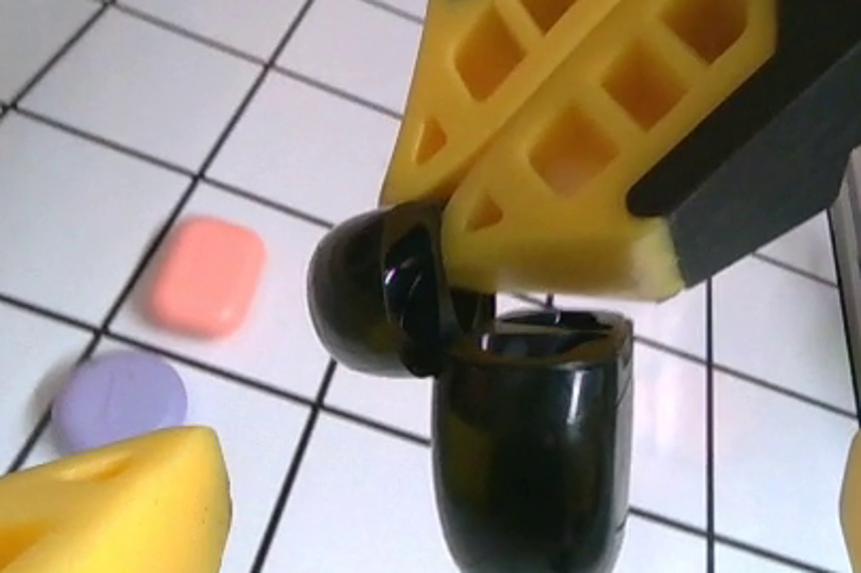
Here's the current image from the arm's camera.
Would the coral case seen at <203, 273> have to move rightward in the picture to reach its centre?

Yes

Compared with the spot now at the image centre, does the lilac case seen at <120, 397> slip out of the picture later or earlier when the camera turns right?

Earlier

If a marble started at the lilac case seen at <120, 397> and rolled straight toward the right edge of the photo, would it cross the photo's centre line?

Yes

